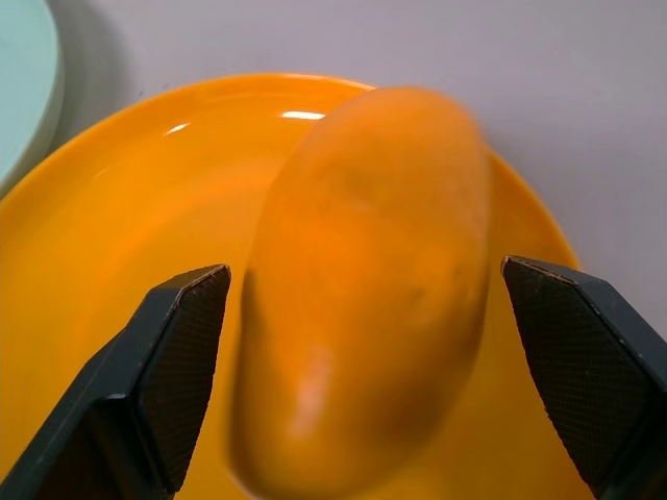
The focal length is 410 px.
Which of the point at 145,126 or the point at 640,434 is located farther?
the point at 145,126

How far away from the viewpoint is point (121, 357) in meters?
0.06

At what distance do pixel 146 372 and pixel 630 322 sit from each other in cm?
7.7

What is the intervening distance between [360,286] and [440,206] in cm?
2.3

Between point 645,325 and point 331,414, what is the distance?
0.06 m

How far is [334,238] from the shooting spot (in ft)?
0.27

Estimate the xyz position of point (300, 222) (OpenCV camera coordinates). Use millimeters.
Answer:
(-6, -6, 89)

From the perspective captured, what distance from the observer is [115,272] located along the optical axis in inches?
5.45

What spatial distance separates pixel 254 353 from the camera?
9.0cm

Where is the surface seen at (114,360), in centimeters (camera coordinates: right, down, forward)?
(-3.2, 1.7, 6.2)

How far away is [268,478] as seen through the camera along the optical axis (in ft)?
0.27

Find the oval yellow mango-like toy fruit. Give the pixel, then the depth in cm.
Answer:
(366, 281), 7.9 cm

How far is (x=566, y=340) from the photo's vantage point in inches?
2.98

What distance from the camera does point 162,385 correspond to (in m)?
0.06

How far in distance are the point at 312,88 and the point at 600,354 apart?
0.409 feet

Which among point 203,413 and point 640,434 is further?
point 203,413

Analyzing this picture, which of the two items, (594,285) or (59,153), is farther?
(59,153)

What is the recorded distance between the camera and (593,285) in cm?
7.4
